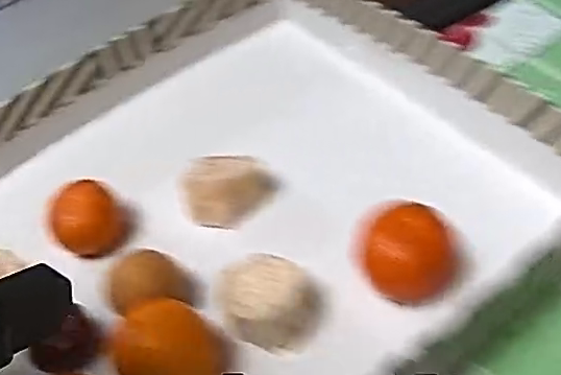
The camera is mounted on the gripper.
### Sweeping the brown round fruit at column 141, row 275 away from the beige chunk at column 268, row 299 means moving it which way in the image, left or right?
Left

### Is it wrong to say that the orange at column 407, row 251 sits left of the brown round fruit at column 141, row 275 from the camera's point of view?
Yes

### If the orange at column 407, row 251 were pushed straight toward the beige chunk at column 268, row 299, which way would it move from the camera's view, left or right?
Left

